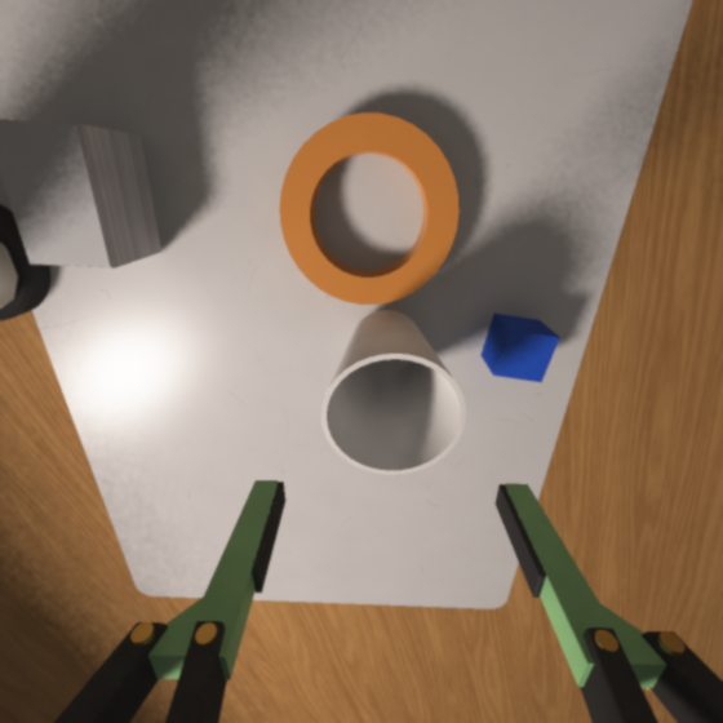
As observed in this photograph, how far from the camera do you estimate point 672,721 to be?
561mm

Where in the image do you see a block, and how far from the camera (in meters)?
(519, 347), 0.264 meters

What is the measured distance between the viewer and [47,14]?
21.9cm

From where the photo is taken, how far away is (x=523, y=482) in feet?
1.197

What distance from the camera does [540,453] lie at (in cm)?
34.9

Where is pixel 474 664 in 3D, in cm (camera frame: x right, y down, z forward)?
(15.3, 40.9, 50.6)

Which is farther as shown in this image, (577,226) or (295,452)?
(295,452)

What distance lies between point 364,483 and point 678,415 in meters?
0.287

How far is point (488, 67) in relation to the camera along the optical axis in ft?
0.737

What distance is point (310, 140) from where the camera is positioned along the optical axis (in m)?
0.222

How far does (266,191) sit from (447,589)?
45.5 cm

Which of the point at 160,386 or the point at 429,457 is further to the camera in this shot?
the point at 160,386

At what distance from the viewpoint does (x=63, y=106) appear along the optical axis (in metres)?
0.238

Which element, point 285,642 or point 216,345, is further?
point 285,642

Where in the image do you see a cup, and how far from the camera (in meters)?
(391,399), 0.280 meters

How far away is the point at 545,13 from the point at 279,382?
0.299 meters

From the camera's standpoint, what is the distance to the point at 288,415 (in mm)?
337

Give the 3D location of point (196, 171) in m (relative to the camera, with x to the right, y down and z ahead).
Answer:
(-0.111, -0.128, 0.253)

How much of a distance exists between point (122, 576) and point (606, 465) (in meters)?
0.544
